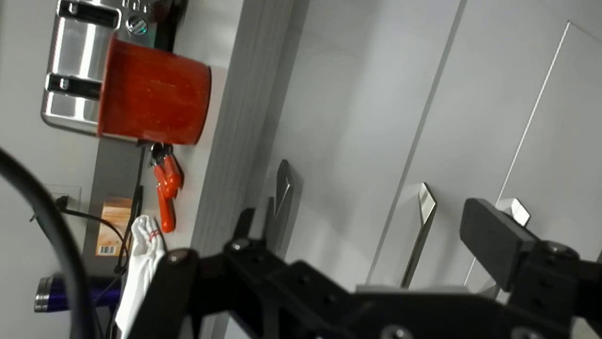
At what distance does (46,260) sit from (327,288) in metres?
0.998

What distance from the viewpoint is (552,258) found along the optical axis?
11.0 centimetres

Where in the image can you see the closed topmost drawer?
(343,165)

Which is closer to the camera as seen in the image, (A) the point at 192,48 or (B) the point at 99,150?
(A) the point at 192,48

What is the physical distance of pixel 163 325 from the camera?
3.22 inches

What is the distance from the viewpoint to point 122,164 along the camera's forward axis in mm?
852

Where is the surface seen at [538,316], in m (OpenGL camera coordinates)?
(0.054, -0.034, -0.079)

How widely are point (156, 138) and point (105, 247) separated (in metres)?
0.710

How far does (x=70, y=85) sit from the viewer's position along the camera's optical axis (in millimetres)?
545

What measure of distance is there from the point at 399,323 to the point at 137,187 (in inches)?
34.15

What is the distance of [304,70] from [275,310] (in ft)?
0.836

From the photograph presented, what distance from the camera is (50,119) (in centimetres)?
54.8

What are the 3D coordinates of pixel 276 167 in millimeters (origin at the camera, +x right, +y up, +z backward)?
(-24, 2, -324)

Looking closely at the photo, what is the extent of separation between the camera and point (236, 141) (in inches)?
11.03

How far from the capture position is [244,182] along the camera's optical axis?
0.967 feet

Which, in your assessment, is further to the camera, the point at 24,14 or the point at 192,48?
the point at 24,14

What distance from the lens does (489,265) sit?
0.139m

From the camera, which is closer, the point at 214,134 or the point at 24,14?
the point at 214,134
